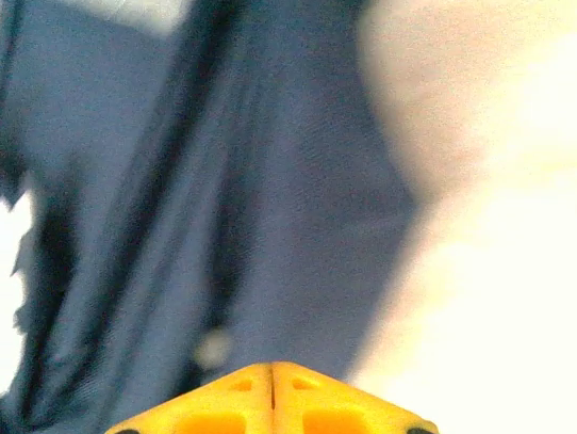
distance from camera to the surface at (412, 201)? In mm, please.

161

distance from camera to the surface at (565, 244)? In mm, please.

133

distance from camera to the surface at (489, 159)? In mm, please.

146

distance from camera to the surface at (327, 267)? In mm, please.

169

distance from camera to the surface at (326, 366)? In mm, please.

165

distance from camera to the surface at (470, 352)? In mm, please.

147

